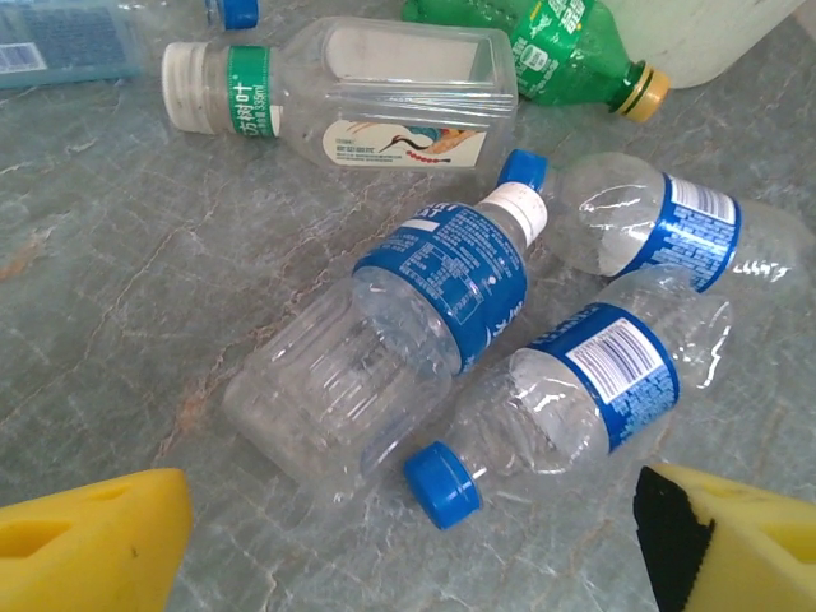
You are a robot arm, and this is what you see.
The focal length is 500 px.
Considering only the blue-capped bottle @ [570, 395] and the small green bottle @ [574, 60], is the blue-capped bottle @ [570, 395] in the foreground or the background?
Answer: The foreground
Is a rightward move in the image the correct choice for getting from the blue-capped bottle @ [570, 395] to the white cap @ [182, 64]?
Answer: No
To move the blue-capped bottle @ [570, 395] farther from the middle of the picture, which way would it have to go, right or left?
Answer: Right
